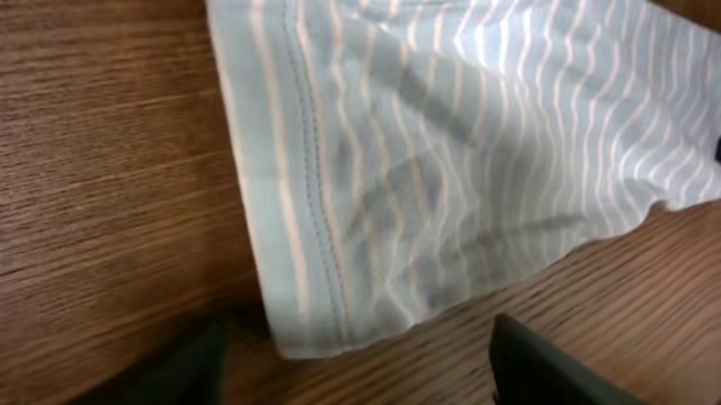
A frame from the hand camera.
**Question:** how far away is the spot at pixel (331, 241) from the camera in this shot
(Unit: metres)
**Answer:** about 0.112 m

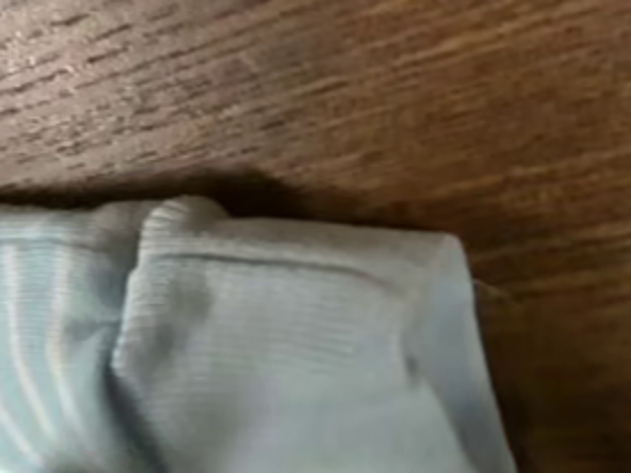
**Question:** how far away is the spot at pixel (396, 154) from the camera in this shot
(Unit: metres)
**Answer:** about 0.082 m

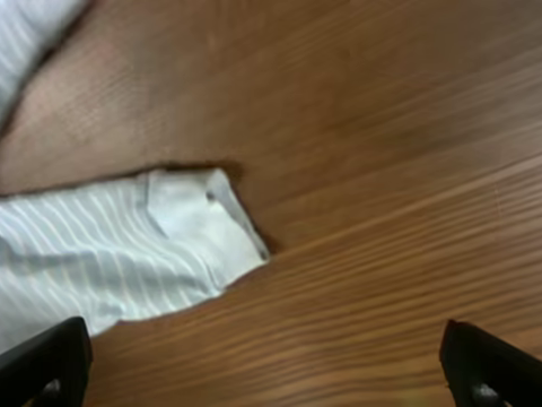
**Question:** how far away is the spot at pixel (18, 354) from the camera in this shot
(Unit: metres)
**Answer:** about 0.071 m

